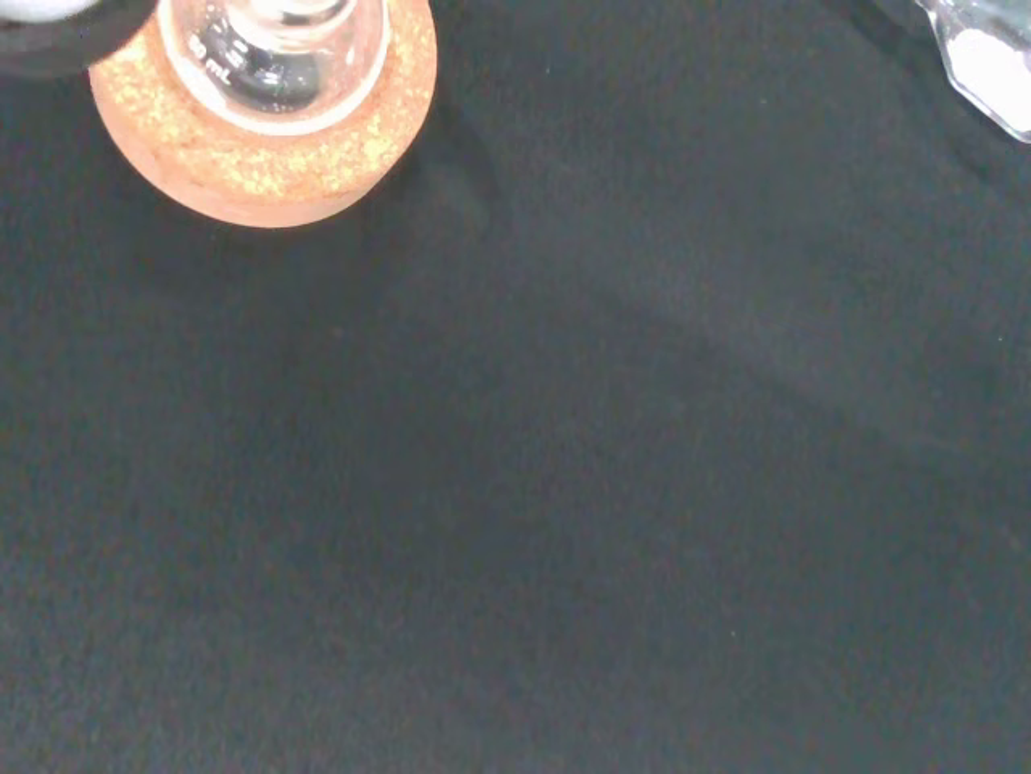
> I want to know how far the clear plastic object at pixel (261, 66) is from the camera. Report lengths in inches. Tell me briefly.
The clear plastic object at pixel (261, 66) sits about 8.3 inches away.
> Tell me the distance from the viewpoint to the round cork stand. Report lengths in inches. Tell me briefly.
Roughly 8.6 inches from the viewpoint.
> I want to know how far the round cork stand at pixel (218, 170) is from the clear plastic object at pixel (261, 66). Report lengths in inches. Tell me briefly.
approx 1.0 inches
